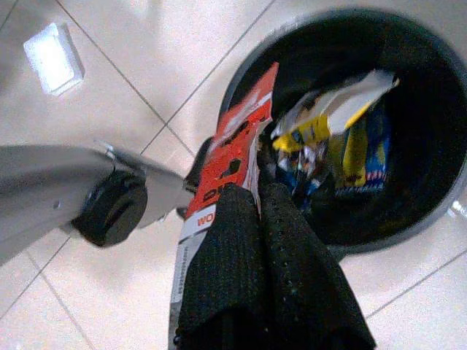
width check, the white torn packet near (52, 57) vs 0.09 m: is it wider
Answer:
yes
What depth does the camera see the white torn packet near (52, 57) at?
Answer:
70.9 cm
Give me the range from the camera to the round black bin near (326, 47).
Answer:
36.0 cm
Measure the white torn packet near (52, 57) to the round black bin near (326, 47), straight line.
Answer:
67.7 cm
